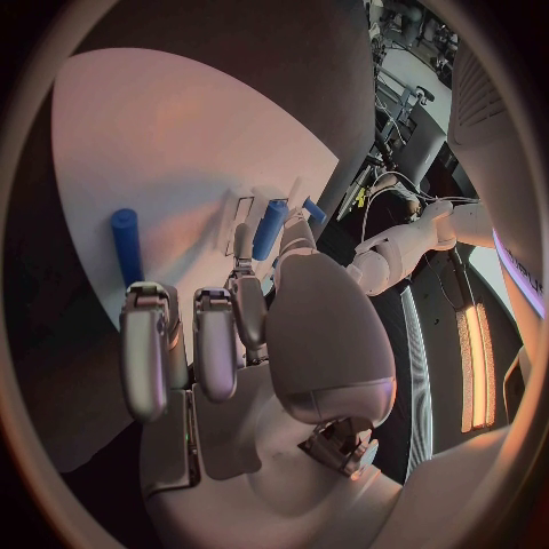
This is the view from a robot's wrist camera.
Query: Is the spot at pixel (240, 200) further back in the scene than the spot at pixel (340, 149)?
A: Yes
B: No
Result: B: No
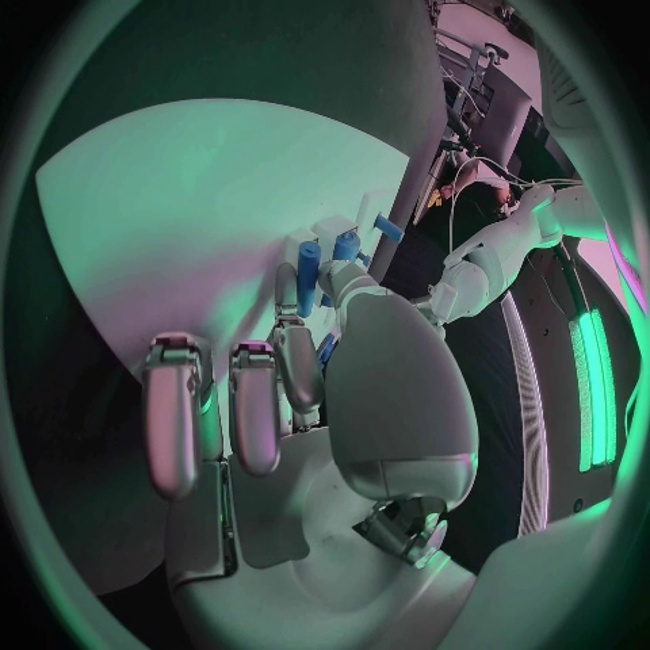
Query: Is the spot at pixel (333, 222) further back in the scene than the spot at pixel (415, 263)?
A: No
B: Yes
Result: A: No
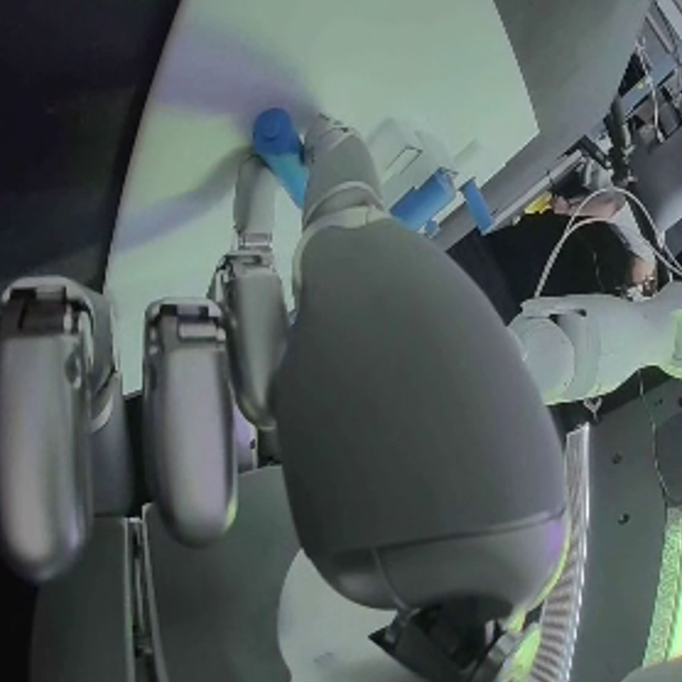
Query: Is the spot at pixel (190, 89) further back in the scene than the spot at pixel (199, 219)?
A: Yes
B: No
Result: B: No
